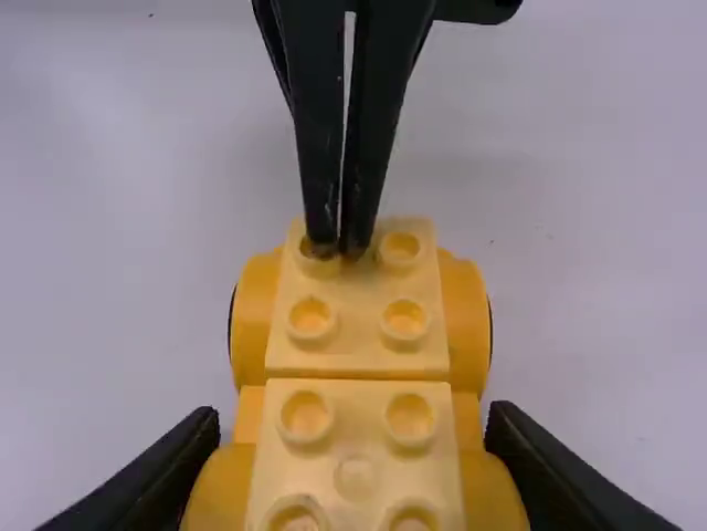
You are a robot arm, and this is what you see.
[INFO] range to the studded yellow block located at (355, 454): 6.7cm
